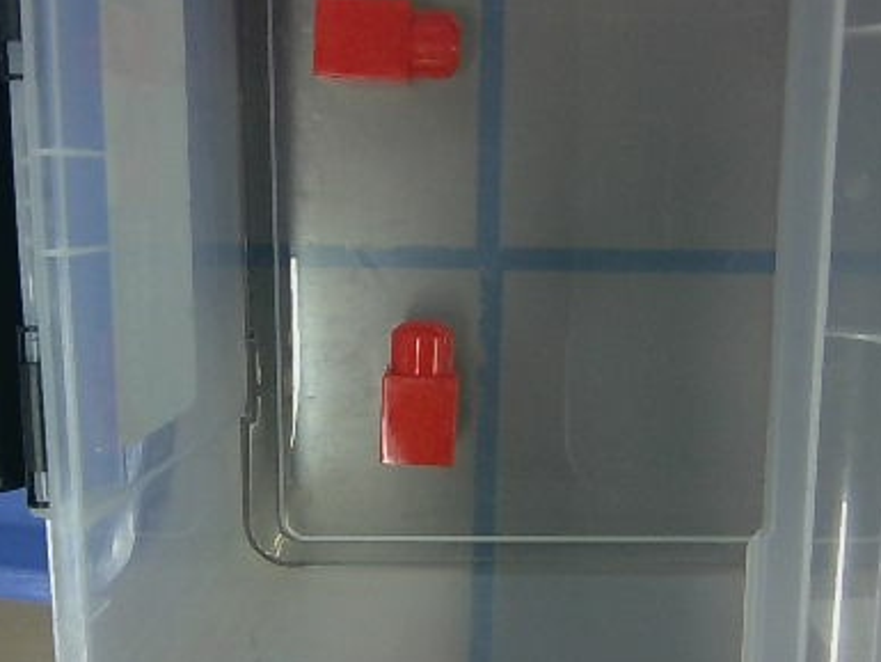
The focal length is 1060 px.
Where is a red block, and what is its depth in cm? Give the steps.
Pixel: (419, 388)
Opposite edges: (417, 463), (425, 323)
Apparent size = sqrt((425 - 417)**2 + (463 - 323)**2) = 140 px
True size ~ 5.7 cm
Distance from the camera = focal length * true size / apparent size = 1060 * 5.7 / 140 = 43.2 cm
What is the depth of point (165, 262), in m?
0.362
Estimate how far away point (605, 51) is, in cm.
44.1
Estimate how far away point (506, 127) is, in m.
0.448
